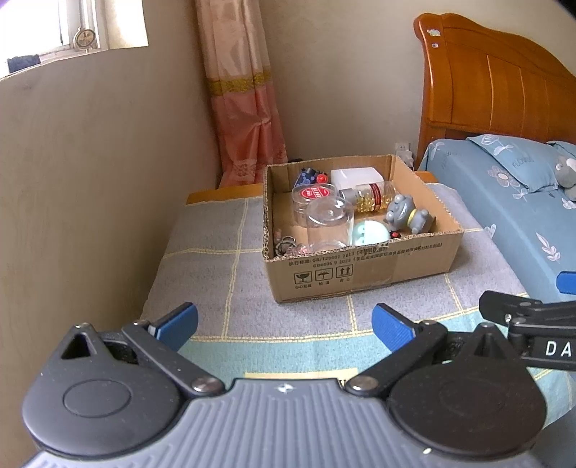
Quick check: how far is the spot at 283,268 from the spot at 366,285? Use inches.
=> 4.4 inches
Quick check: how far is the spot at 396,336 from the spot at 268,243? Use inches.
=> 8.4 inches
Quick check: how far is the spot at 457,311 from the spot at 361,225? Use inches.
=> 6.7 inches
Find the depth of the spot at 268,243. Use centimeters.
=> 30.3 centimeters
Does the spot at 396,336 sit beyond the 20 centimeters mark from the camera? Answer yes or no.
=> no
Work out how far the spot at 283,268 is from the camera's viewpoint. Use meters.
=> 0.285 meters
